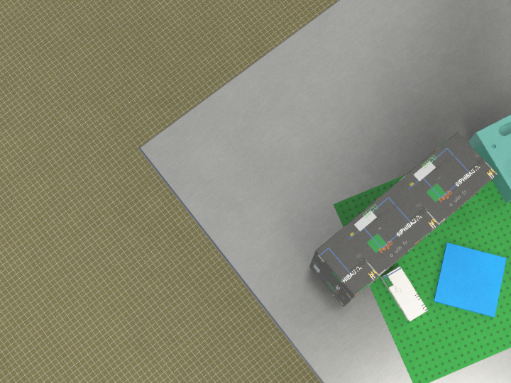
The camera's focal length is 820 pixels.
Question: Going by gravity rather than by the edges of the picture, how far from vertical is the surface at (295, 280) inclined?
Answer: ~90°

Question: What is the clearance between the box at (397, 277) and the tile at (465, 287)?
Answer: ~0.014 m

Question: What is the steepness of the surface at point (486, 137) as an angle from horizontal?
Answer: ~0°

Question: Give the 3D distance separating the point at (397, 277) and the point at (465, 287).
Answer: ~0.088 m

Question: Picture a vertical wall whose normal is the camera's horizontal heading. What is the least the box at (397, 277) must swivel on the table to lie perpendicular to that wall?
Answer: ~28°

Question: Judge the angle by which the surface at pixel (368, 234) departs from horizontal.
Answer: ~0°

